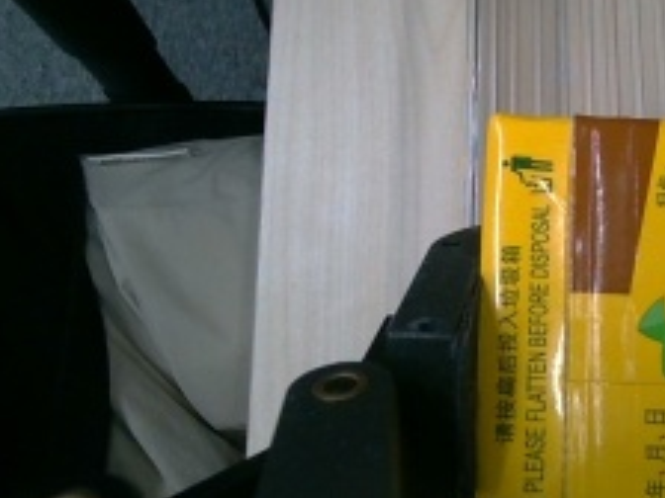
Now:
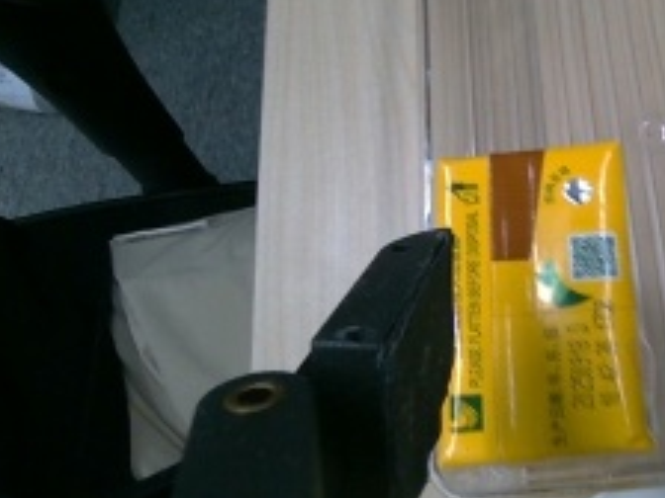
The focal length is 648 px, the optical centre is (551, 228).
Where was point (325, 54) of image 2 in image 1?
[340, 3]
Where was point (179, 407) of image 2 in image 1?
[160, 344]
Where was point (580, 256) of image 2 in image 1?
moved
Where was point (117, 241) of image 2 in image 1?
[89, 162]
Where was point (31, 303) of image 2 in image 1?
[0, 226]
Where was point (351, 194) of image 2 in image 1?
[363, 161]
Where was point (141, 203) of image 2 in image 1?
[107, 111]
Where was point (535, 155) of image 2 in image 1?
moved
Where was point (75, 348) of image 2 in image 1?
[50, 278]
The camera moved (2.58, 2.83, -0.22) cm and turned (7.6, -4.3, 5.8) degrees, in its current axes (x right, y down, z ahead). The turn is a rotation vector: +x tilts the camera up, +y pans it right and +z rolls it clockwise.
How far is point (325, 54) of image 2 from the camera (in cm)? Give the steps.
Same point in image 1: (340, 3)
Lens distortion: small
Corrected for the turn = (340, 3) rotated by (-7.6, 4.3, -5.8) degrees = (383, 118)
Parallax in y = 118 - 54 = 64 px
Pixels from centre = 118 - 228 = -110 px
Depth = (focal length * move down - pixels from centre * move ahead) / parallax = (648 * 2.83 - (-110) * (-0.22)) / 64 = (1833.84 - 24.2) / 64 = 1809.64 / 64 = 28.3 cm
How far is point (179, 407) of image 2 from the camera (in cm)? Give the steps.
Same point in image 1: (160, 344)
Lens distortion: small
Corrected for the turn = (160, 344) rotated by (-7.6, 4.3, -5.8) degrees = (229, 465)
Parallax in y = 465 - 407 = 58 px
Pixels from centre = 465 - 228 = 237 px
Depth = (focal length * move down - pixels from centre * move ahead) / parallax = (648 * 2.83 - 237 * (-0.22)) / 58 = (1833.84 - (-52.14)) / 58 = 1885.98 / 58 = 32.5 cm
